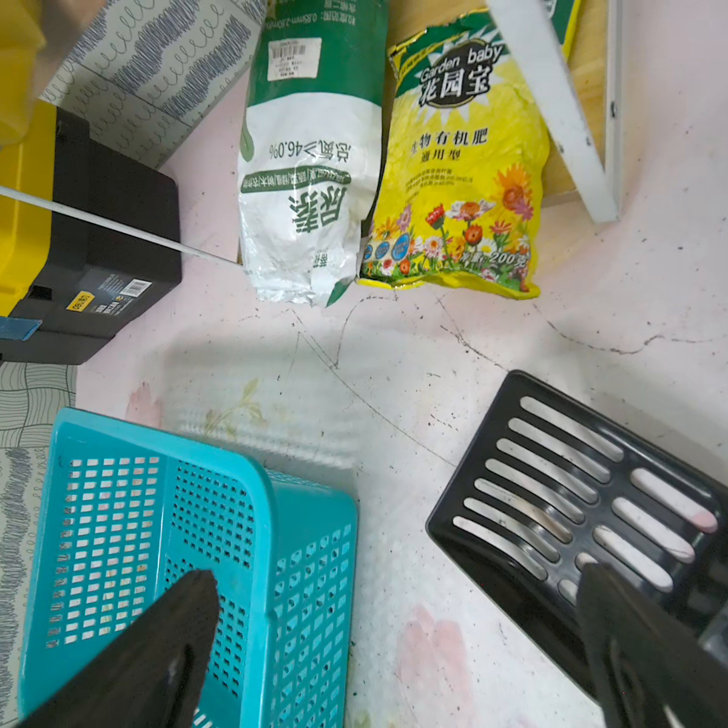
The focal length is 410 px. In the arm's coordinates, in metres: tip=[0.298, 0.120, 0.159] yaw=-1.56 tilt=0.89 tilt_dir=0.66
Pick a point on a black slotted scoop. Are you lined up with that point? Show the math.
Black slotted scoop: at (572, 478)
Spot straight below the gripper: (562, 514)
Error right in the image ≈ 0.006 m
Error up in the image ≈ 0.016 m
Image right, in the arm's axes = (cos(yaw), sin(yaw)) = (cos(-1.56), sin(-1.56)) = (0.011, -1.000)
Image up, in the arm's axes = (-sin(yaw), cos(yaw)) = (1.000, 0.011)
Move = error right × image right + error up × image up = 0.006 × (0.011, -1.000) + 0.016 × (1.000, 0.011) = (0.016, -0.006) m
Goal = tip + move = (0.298, 0.120) + (0.016, -0.006) = (0.314, 0.114) m
Length of the move = √(0.016² + (-0.006)²) = 0.017 m
Lined up (within 0.02 m)? 0.017 < 0.02, so yes
